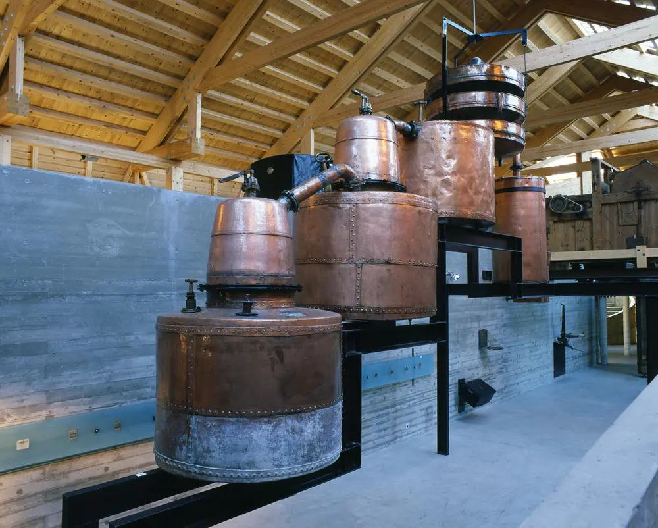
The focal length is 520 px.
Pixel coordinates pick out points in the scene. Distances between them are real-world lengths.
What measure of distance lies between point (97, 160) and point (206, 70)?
10.6ft

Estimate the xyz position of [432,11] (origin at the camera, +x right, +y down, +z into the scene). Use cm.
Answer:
(198, -482, 986)

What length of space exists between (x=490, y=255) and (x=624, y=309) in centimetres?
967

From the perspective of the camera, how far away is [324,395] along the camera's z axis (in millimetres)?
2926

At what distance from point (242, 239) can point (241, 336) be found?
0.64 metres

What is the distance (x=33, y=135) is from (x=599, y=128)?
16142mm

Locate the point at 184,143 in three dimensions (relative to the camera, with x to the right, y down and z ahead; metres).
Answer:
(-2.31, -1.93, 8.27)

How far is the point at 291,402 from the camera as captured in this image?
2.76 metres

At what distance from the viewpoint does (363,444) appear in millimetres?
6387

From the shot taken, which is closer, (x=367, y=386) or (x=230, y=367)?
(x=230, y=367)

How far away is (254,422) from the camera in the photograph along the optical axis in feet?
8.81

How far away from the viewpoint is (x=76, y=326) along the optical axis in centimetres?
393

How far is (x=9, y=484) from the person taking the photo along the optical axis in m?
3.54

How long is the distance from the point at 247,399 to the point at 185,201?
258 centimetres

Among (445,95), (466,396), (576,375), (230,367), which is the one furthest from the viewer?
(576,375)

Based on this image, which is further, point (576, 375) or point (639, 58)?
point (576, 375)

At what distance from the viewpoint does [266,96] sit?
9.98 meters

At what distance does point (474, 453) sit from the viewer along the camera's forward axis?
6.65m

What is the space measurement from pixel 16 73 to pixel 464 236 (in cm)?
570

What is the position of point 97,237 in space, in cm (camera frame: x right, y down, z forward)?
(-184, -21, 410)

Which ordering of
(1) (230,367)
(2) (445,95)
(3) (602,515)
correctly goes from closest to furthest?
(3) (602,515) < (1) (230,367) < (2) (445,95)

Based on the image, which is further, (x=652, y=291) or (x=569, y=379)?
(x=569, y=379)

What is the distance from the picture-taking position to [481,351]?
28.9ft
